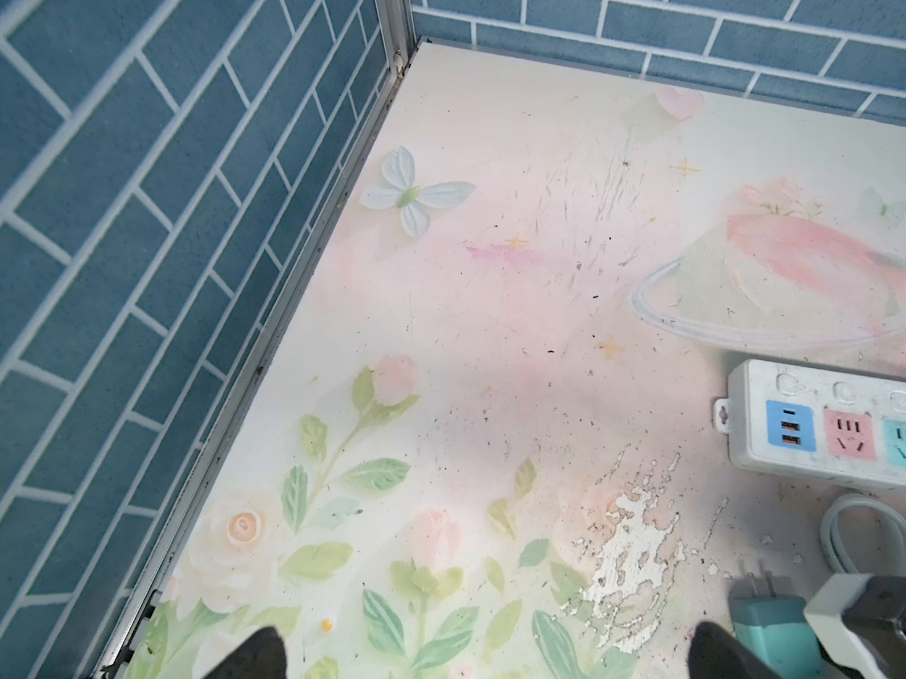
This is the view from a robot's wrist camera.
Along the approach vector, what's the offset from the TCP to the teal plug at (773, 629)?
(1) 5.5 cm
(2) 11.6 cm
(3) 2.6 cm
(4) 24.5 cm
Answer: (2)
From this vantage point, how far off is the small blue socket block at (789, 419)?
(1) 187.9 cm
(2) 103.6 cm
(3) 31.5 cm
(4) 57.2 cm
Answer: (3)
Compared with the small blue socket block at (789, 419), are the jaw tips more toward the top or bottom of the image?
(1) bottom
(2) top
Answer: (1)
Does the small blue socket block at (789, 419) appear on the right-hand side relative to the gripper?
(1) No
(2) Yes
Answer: (2)
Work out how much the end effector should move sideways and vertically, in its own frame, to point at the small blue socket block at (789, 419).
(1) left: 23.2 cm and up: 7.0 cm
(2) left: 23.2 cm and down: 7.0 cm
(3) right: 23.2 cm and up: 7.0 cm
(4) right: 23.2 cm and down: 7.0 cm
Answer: (4)
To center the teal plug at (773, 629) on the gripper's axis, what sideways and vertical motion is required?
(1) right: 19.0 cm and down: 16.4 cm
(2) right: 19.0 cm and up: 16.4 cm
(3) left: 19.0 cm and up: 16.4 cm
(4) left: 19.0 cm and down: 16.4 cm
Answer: (1)
